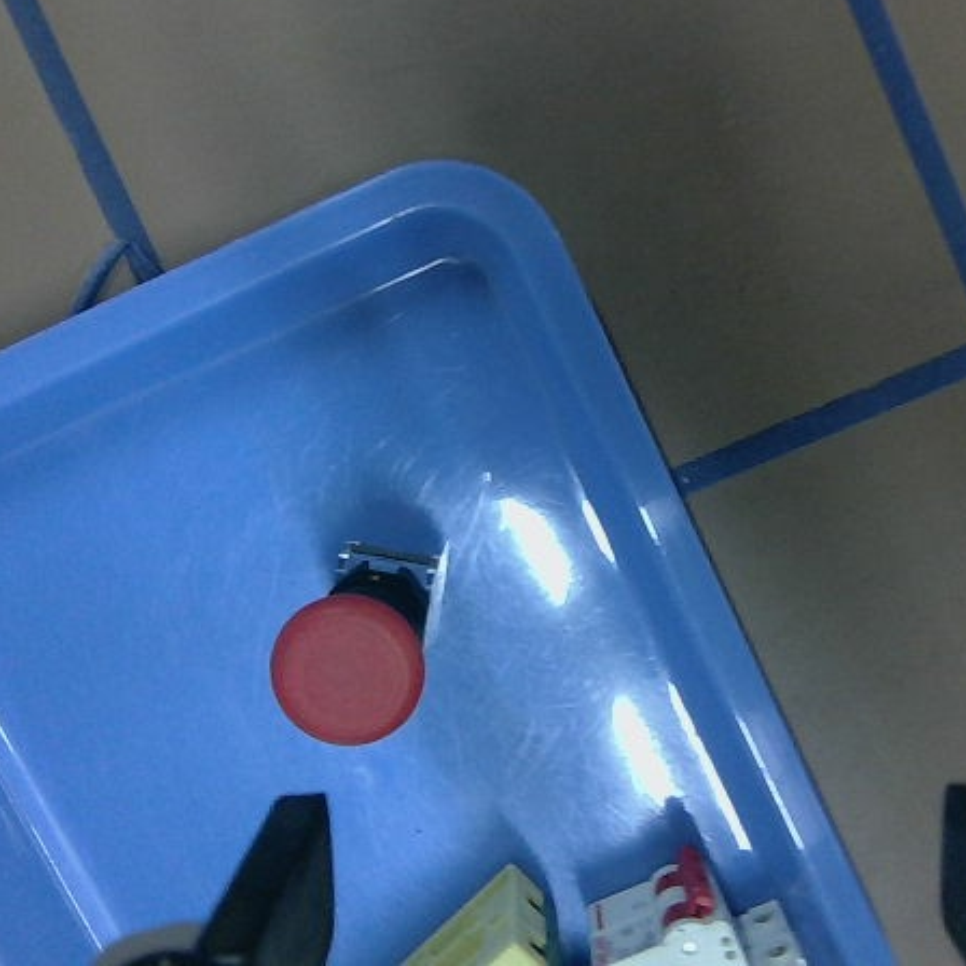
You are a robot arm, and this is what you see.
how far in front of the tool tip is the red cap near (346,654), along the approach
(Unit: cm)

Approx. 7.5 centimetres

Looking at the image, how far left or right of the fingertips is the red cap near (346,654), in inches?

2.4 inches left

